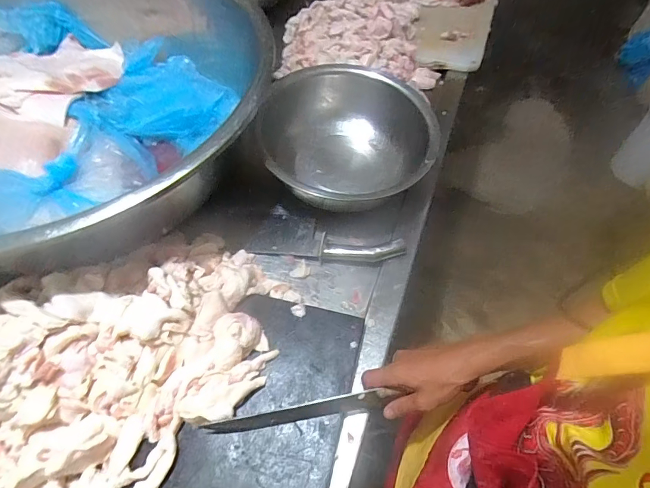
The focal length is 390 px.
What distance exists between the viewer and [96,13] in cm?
90.7

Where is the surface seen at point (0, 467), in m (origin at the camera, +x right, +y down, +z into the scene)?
(-0.410, 0.283, 0.493)

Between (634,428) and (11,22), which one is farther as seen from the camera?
(11,22)

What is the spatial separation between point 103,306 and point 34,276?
0.495ft

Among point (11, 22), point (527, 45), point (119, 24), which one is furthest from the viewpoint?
point (527, 45)

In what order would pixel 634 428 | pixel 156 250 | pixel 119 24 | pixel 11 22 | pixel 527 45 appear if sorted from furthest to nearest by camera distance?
pixel 527 45
pixel 119 24
pixel 11 22
pixel 156 250
pixel 634 428

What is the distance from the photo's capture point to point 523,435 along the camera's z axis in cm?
31.0

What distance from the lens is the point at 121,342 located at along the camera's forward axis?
52.2 centimetres

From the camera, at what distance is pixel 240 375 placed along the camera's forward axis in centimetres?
53.5

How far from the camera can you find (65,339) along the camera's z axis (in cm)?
51.0

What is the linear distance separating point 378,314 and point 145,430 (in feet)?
1.201

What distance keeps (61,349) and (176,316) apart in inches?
5.83

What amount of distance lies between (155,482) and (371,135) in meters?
0.716

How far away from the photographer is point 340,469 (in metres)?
0.519

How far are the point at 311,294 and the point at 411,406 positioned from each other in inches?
9.82

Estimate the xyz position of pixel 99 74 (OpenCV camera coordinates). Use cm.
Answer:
(-46.4, -35.0, 80.3)

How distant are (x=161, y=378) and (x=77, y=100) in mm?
547

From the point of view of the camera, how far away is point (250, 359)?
1.861 ft

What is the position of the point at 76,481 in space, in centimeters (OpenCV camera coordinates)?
(-31.1, 29.7, 48.8)

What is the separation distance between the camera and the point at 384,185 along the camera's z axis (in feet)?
2.649

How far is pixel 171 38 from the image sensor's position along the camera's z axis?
35.70 inches

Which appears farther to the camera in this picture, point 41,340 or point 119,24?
point 119,24

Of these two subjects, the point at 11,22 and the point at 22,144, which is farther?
the point at 11,22
